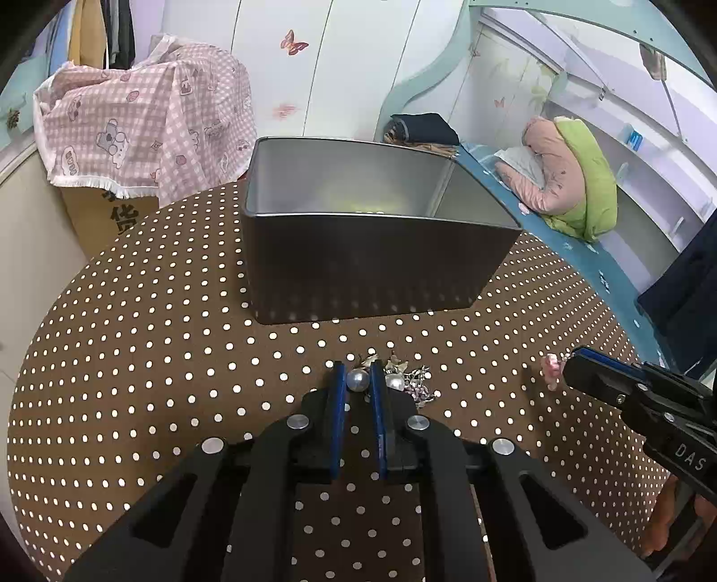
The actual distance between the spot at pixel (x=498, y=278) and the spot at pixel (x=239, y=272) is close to 0.198 meters.
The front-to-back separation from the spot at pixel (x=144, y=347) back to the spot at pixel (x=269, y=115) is 0.948 meters.
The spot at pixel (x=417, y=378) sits 0.138 meters from the camera.
